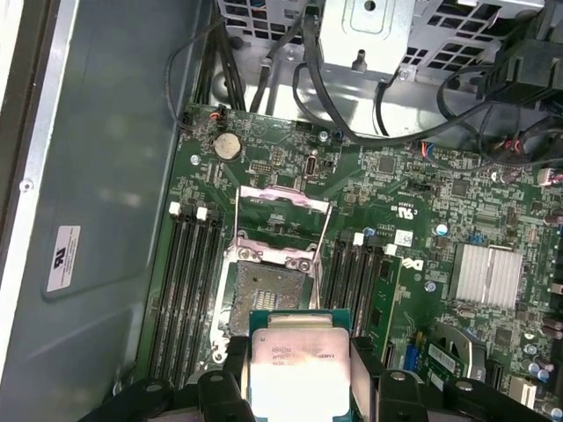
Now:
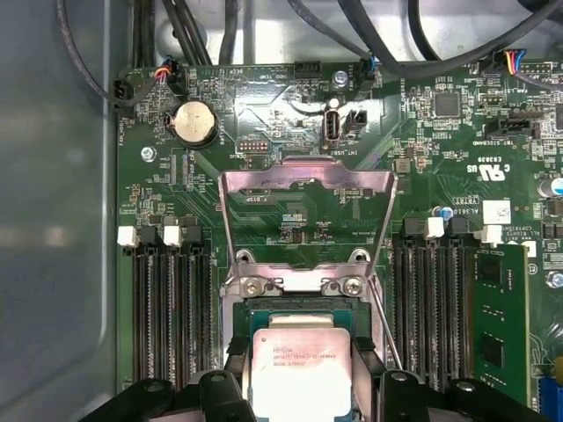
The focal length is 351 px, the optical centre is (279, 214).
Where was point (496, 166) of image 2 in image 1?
[409, 209]
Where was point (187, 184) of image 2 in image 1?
[215, 183]
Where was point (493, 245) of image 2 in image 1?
[389, 256]
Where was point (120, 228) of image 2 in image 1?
[172, 202]
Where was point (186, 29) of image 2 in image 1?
[233, 82]
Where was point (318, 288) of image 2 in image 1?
[283, 263]
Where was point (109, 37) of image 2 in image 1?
[185, 82]
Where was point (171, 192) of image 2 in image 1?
[205, 186]
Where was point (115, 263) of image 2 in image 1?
[161, 222]
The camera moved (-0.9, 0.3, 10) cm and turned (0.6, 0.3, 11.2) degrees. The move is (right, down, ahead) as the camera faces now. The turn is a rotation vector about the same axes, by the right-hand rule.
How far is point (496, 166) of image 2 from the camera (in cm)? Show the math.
In image 1: (409, 209)
Lens distortion: small
Corrected for the turn = (409, 209) rotated by (-0.6, -0.3, -11.2) degrees = (404, 188)
Parallax in x = 404 − 496 = -92 px
Pixels from centre = 404 − 279 = 125 px
Depth = (focal length × move right − pixels from centre × move ahead) ÷ parallax = (351 × (-0.9) − 125 × 10) ÷ (-92) = (-315.9 − 1250) ÷ (-92) = -1565.9 ÷ (-92) = 17.0 cm
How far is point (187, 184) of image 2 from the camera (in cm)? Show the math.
In image 1: (215, 183)
Lens distortion: small
Corrected for the turn = (215, 183) rotated by (-0.6, -0.3, -11.2) degrees = (209, 200)
Parallax in x = 209 − 187 = 22 px
Pixels from centre = 209 − 279 = -70 px
Depth = (focal length × move right − pixels from centre × move ahead) ÷ parallax = (351 × (-0.9) − (-70) × 10) ÷ 22 = (-315.9 − (-700)) ÷ 22 = 384.1 ÷ 22 = 17.5 cm
